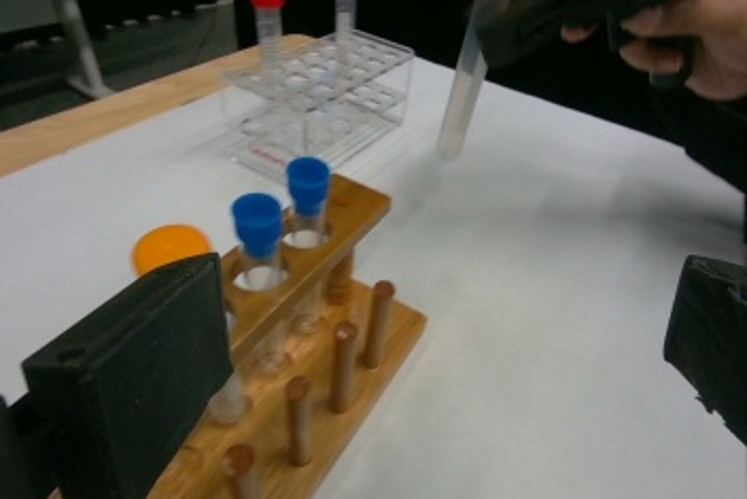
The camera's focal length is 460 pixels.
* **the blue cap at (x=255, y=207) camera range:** 15.4 centimeters
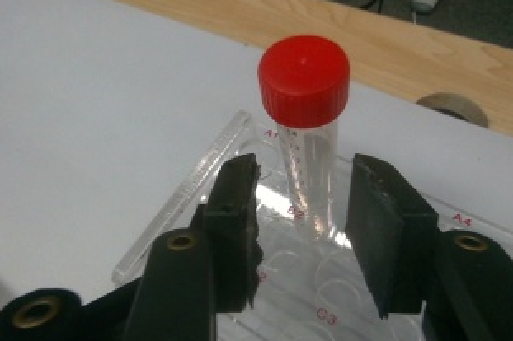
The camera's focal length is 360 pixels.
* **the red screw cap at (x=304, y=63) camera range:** 7.9 centimeters
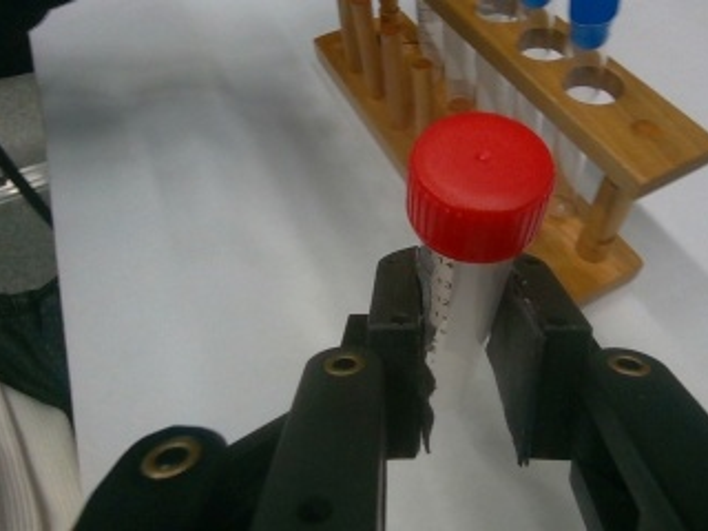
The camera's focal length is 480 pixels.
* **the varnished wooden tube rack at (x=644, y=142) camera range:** 15.9 centimeters
